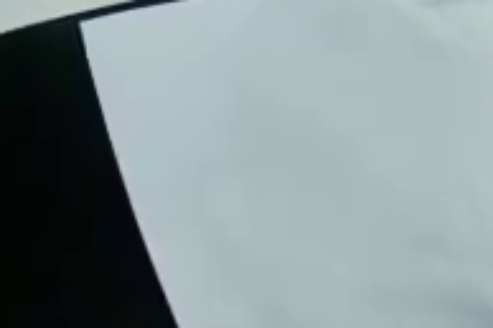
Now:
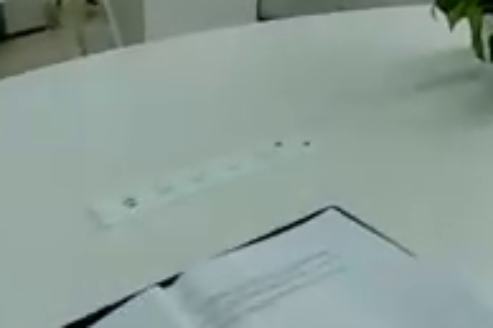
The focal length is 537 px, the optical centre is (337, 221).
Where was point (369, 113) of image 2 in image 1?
out of view
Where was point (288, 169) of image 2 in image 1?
out of view
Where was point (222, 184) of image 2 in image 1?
out of view
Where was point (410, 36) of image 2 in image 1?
out of view
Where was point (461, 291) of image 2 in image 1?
out of view
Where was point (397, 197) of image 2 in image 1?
out of view
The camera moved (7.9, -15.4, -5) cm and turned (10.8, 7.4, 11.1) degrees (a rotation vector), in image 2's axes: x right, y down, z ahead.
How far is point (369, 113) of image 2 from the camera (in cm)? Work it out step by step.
Match in image 1: out of view, so can't triangulate
Depth ≈ 75.2 cm
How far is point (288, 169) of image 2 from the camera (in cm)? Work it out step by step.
Match in image 1: out of view, so can't triangulate
Depth ≈ 60.0 cm
